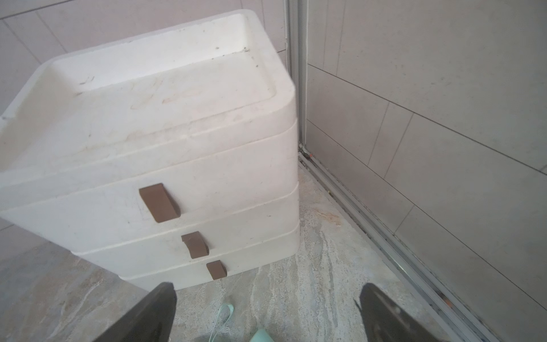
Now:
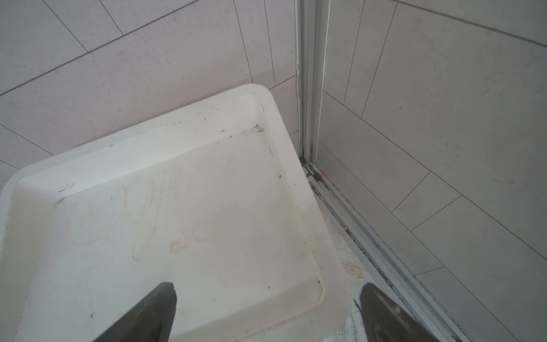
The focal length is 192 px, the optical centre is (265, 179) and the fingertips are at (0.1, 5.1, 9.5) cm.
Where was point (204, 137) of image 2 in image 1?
[202, 51]
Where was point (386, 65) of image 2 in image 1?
[348, 17]
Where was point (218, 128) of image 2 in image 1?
[213, 44]
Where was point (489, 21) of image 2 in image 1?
out of view
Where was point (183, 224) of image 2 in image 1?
[175, 91]
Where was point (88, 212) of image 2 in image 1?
[101, 95]
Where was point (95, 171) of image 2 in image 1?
[112, 67]
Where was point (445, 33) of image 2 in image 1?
out of view
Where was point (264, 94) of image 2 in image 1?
[252, 16]
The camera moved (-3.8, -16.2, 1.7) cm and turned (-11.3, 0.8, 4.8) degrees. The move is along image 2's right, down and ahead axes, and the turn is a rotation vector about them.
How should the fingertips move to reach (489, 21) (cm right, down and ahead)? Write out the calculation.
Same point in image 1: out of view, so can't triangulate
Depth by eye ~ 13.5 cm
Right of the camera ~ 15.7 cm
Down from the camera ~ -10.4 cm
From the fingertips = (right, down, depth) - fingertips = (15.7, -10.4, 13.5) - (0.1, 5.1, 9.5) = (15.6, -15.5, 4.0) cm
Between the fingers? no
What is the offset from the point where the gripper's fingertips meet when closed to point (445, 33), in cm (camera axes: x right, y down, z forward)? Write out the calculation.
Same point in image 1: out of view, so can't triangulate
Depth by eye ~ 15.8 cm
Right of the camera ~ 14.9 cm
Down from the camera ~ -11.3 cm
From the fingertips = (right, down, depth) - fingertips = (14.9, -11.3, 15.8) - (0.1, 5.1, 9.5) = (14.8, -16.4, 6.3) cm
Between the fingers? no
